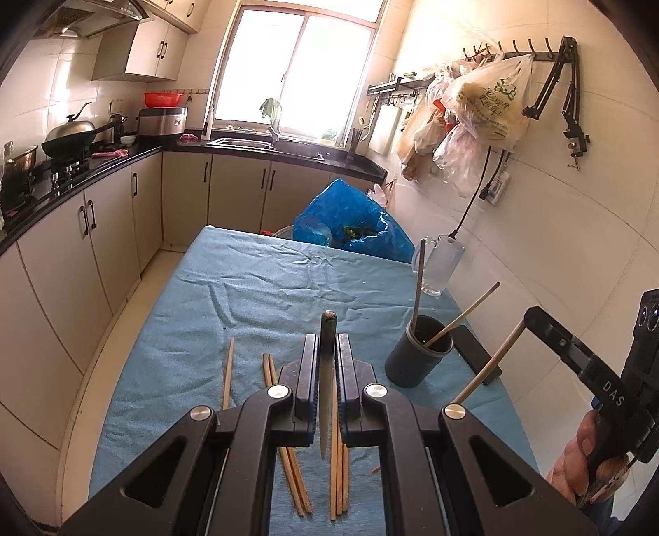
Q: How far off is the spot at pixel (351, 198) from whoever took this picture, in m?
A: 0.907 metres
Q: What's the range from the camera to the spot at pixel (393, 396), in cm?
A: 7.5 centimetres
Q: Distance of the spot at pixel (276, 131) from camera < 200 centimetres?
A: yes
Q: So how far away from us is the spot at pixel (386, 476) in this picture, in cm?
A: 4.8 centimetres
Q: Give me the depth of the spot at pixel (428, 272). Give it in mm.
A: 642 millimetres
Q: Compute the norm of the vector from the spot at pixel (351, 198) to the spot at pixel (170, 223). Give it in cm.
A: 132.8 centimetres
